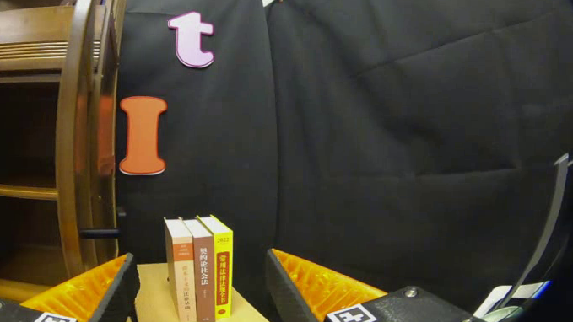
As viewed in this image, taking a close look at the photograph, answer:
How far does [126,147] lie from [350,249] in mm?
970

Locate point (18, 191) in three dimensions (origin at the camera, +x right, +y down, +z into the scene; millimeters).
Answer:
(-436, 83, 286)

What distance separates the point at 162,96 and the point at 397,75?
90.0cm

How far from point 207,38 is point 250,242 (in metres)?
1.088

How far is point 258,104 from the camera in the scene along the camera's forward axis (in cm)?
120.6

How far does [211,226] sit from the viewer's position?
0.616 meters

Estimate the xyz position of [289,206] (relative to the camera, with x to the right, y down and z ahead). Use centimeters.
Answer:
(2.0, 23.3, 121.1)

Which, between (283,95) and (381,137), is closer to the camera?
(381,137)

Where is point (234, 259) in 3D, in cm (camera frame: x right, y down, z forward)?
(-20.6, 51.5, 115.5)

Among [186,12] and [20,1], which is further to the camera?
[186,12]

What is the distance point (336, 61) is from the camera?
40.35 inches

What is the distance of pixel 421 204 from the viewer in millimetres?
748

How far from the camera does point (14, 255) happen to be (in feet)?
1.549

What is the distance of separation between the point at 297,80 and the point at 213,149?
53.3 cm

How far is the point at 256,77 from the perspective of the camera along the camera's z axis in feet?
3.957

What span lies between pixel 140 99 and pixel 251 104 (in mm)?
491

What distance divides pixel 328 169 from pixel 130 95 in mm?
861

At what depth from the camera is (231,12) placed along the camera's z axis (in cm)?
116.1

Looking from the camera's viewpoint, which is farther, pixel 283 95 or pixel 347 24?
pixel 283 95

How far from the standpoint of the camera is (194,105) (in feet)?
3.465

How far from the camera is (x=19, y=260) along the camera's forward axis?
0.457 metres
